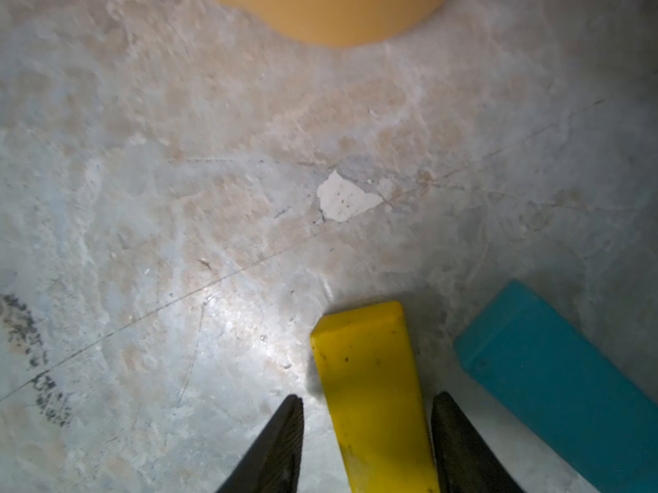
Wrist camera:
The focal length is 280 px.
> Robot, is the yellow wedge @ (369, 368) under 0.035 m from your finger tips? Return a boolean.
True
